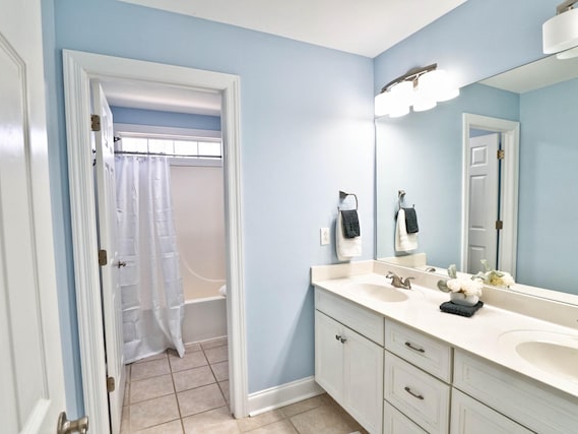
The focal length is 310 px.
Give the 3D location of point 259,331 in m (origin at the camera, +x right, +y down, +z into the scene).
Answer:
(-0.19, 0.76, 2.03)

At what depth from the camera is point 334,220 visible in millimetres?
2214

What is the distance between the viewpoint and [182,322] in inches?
116

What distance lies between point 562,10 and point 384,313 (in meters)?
1.47

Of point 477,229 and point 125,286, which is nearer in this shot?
point 477,229

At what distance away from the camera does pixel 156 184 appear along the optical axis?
117 inches

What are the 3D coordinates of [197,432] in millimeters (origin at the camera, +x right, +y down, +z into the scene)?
(-547, 1290, 1850)

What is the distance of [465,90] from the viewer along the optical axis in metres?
1.71

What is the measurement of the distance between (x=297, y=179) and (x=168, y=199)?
1532 millimetres

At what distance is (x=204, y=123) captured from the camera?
3.47 metres

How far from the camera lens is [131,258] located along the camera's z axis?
2737mm

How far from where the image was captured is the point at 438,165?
1.94 meters

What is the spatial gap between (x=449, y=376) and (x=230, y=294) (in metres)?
1.26

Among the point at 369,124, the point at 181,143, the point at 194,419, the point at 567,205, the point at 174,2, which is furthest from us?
the point at 181,143

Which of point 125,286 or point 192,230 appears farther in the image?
point 192,230

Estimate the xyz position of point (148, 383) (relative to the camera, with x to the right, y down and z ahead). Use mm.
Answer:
(-1076, 1279, 2377)

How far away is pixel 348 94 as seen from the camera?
7.28 feet

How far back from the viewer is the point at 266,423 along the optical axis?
1.93m

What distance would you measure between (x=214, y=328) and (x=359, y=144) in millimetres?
2247

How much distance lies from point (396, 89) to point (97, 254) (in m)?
2.04

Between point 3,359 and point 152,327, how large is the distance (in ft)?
8.77

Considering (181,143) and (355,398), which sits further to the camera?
(181,143)

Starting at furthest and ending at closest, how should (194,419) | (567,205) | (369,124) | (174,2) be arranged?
(369,124)
(194,419)
(174,2)
(567,205)
